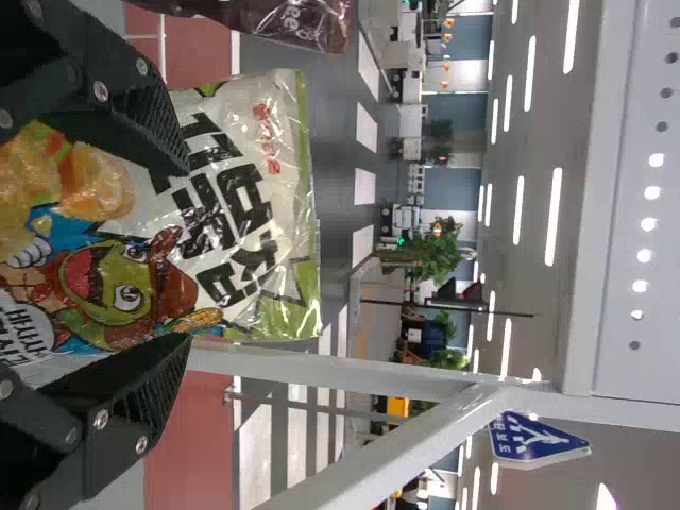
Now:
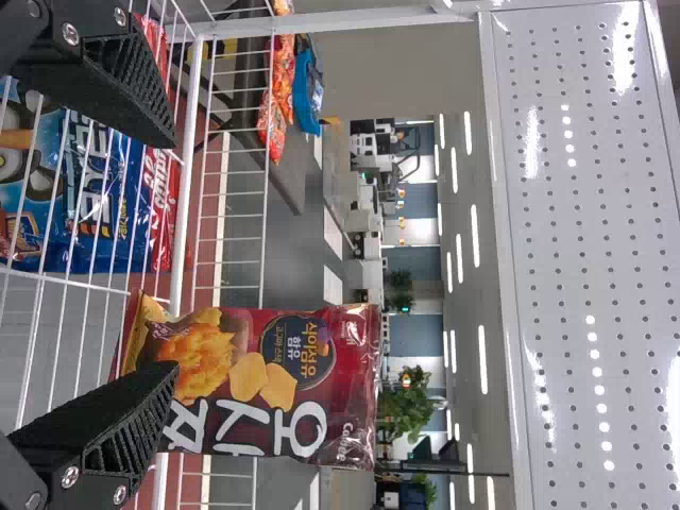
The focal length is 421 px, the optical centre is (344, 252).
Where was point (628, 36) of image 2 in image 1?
out of view
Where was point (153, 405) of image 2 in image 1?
on the gripper
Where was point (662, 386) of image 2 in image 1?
out of view
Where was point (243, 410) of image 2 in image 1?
out of view
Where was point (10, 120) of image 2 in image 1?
out of view
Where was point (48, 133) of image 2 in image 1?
out of view
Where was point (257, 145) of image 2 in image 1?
out of view
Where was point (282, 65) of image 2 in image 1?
out of view
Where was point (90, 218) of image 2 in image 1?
out of view
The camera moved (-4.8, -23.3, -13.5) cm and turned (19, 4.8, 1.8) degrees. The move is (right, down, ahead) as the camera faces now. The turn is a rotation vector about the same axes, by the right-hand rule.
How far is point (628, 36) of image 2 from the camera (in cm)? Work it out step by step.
Same point in image 1: out of view, so can't triangulate
Depth by eye ≈ 44.7 cm
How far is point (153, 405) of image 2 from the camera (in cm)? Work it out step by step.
Same point in image 1: it moves with the camera, so can't triangulate
Depth by eye ≈ 13.1 cm
